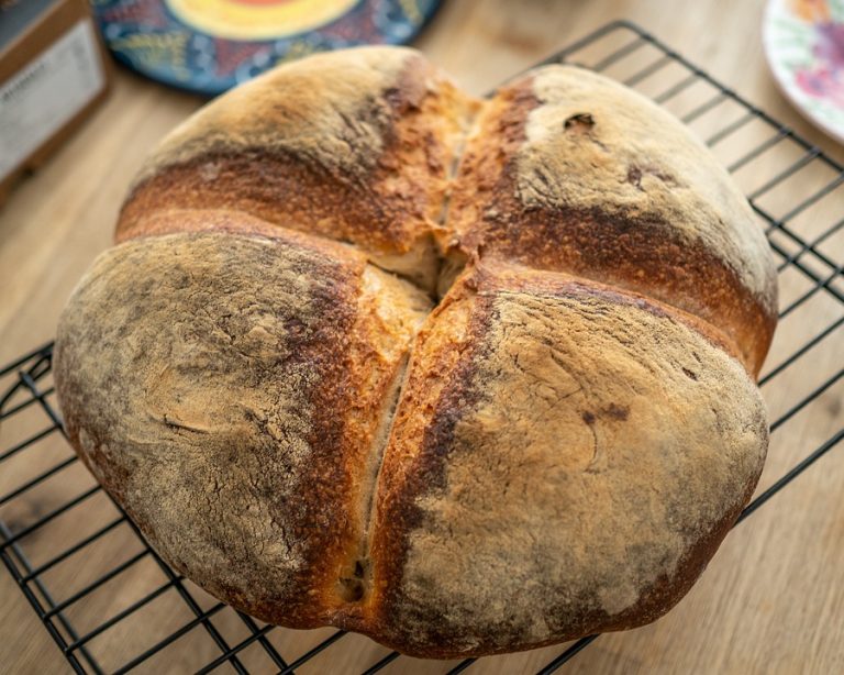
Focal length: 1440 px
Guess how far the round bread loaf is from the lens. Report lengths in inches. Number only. 20.4
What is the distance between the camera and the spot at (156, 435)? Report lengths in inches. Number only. 20.3
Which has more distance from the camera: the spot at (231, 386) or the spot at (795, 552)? spot at (795, 552)
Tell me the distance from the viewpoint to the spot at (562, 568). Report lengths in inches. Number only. 19.2
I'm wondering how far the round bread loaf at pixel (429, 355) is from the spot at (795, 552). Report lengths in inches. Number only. 7.9
